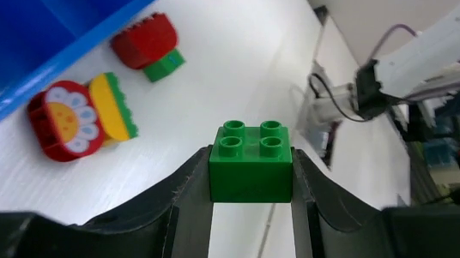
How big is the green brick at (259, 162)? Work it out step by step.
True size ≈ 3.2 cm
Edges: (208, 162), (292, 162)
Size in pixels = 292 - 208 = 84 px
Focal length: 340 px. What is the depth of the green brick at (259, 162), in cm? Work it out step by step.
Depth = focal length × true size / size in pixels = 340 × 3.2 / 84 = 13.0 cm
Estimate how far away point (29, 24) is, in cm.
25.4
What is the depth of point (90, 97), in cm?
28.1
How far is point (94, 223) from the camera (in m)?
0.071
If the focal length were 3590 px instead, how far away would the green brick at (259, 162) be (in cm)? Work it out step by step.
Depth = focal length × true size / size in pixels = 3590 × 3.2 / 84 = 136.8 cm
